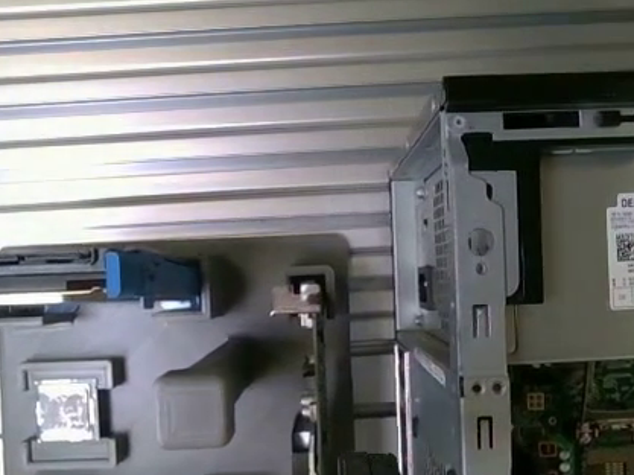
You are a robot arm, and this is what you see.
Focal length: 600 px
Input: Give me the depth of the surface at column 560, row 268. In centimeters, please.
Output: Around 21.6 centimeters
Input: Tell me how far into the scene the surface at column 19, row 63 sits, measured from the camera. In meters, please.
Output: Around 0.385 meters
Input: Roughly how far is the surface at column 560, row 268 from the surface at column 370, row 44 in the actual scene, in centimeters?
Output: Around 21.9 centimeters
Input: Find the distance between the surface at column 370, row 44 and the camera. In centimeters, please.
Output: Around 38.3 centimeters
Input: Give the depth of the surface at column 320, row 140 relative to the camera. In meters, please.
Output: Around 0.380 meters
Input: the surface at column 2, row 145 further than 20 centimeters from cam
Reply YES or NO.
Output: YES
